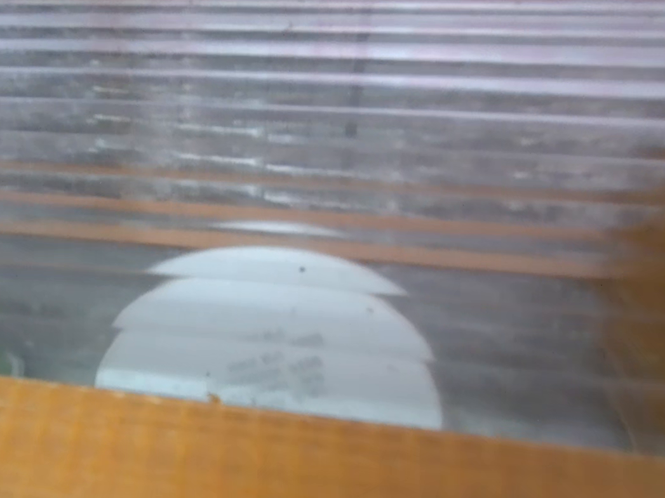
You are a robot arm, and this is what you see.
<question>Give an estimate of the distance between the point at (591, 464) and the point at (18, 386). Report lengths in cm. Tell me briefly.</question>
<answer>approx 7.9 cm</answer>
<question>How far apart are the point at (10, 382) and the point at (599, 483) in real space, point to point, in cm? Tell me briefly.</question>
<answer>My estimate is 8.1 cm.</answer>
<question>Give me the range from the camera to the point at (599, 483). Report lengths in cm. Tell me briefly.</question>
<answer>Maybe 6.2 cm.</answer>
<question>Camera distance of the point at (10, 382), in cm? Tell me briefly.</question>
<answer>Its depth is about 5.5 cm.</answer>
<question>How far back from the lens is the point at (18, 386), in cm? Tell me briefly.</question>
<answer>The depth is 5.5 cm.</answer>
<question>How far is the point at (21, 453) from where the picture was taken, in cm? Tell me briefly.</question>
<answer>The point at (21, 453) sits about 5.1 cm away.</answer>
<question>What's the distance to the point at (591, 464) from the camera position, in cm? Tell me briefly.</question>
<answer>About 6.3 cm.</answer>
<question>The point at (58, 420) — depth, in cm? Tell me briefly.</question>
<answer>Roughly 5.4 cm.</answer>
